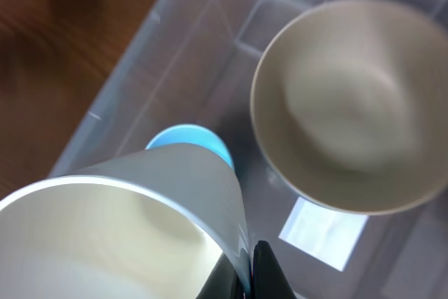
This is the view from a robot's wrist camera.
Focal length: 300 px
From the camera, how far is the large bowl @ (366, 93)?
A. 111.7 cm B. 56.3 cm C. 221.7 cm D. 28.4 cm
D
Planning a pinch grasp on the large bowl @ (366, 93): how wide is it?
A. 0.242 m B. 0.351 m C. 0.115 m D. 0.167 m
D
